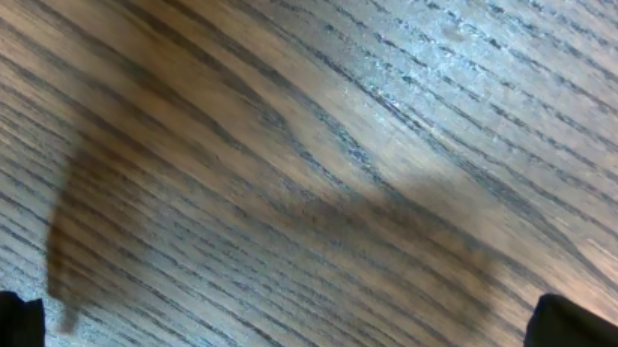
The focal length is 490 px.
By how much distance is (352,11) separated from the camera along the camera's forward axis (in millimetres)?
88

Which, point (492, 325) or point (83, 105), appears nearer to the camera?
point (83, 105)

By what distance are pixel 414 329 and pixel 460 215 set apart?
0.091 ft

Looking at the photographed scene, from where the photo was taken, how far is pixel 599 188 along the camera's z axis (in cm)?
10.3

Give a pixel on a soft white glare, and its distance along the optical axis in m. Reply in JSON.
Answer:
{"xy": [444, 44], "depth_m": 0.092}

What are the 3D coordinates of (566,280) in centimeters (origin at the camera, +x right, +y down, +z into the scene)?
(5.4, 2.2, 10.9)

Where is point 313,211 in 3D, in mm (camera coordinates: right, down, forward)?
(1, 8, 99)

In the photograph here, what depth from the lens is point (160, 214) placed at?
0.319ft

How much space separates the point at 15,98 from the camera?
0.09 meters

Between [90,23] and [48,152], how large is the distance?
0.088 feet

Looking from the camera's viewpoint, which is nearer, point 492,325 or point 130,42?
point 130,42

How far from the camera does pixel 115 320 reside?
103 mm

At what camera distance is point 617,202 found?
10.4 cm

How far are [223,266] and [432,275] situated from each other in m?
0.04

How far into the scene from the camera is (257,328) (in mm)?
106

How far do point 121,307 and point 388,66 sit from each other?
7.4 centimetres

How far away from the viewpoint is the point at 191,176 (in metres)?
0.10
